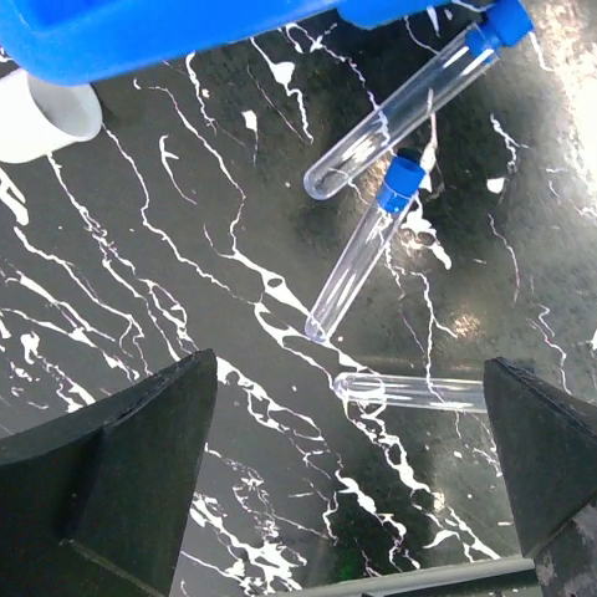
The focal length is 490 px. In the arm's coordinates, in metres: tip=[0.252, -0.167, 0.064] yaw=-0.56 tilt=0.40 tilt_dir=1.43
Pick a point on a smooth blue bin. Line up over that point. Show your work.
Smooth blue bin: pixel (67, 42)
Going straight down, the gripper lands at: (378, 284)
Gap right in the picture ≈ -0.047 m
Gap up in the picture ≈ 0.088 m
Picture right, in the arm's axes = (cos(yaw), sin(yaw)) = (cos(-0.56), sin(-0.56)) = (0.847, -0.531)
Picture up, in the arm's axes = (-sin(yaw), cos(yaw)) = (0.531, 0.847)
Move = gap right × picture right + gap up × picture up = -0.047 × (0.847, -0.531) + 0.088 × (0.531, 0.847) = (0.007, 0.099) m
Goal = tip + move = (0.252, -0.167) + (0.007, 0.099) = (0.259, -0.068) m
Length of the move = √(0.007² + 0.099²) = 0.099 m
Already lined up (within 0.02 m)? 0.099 ≥ 0.02, so no
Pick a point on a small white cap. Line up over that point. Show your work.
Small white cap: pixel (18, 118)
Going straight down, the gripper lands at: (378, 284)
Gap right in the picture ≈ -0.122 m
Gap up in the picture ≈ 0.064 m
Picture right, in the arm's axes = (cos(yaw), sin(yaw)) = (cos(-0.56), sin(-0.56)) = (0.847, -0.531)
Picture up, in the arm's axes = (-sin(yaw), cos(yaw)) = (0.531, 0.847)
Move = gap right × picture right + gap up × picture up = -0.122 × (0.847, -0.531) + 0.064 × (0.531, 0.847) = (-0.069, 0.119) m
Goal = tip + move = (0.252, -0.167) + (-0.069, 0.119) = (0.183, -0.048) m
Length of the move = √((-0.069)² + 0.119²) = 0.138 m
Already lined up (within 0.02 m)? 0.138 ≥ 0.02, so no
